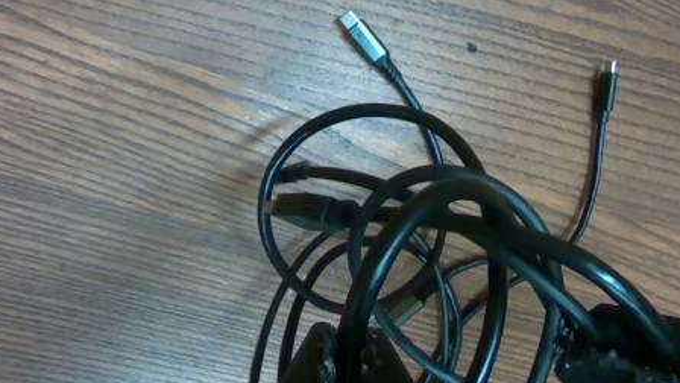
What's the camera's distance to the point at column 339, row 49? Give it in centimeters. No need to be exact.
It's roughly 25 centimeters from the lens.

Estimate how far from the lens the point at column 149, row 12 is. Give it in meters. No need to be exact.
It's about 0.23 meters away.

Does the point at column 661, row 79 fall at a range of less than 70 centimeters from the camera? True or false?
True

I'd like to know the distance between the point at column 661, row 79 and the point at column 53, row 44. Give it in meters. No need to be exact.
They're about 0.34 meters apart.

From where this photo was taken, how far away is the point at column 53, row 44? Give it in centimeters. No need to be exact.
22 centimeters, roughly.

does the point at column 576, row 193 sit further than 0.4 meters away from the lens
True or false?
False

